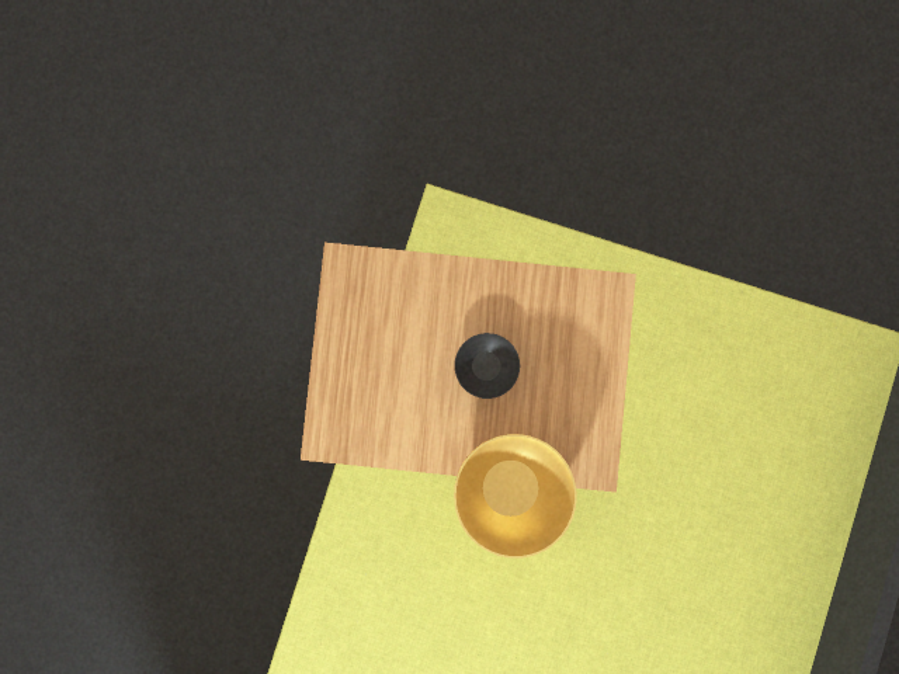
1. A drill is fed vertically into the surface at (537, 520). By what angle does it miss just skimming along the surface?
44°
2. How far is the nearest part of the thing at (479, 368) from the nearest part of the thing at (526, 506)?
5.5 cm
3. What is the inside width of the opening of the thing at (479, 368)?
8.6 cm
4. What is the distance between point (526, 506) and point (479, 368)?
19.7 cm
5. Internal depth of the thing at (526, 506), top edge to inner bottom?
7.5 cm
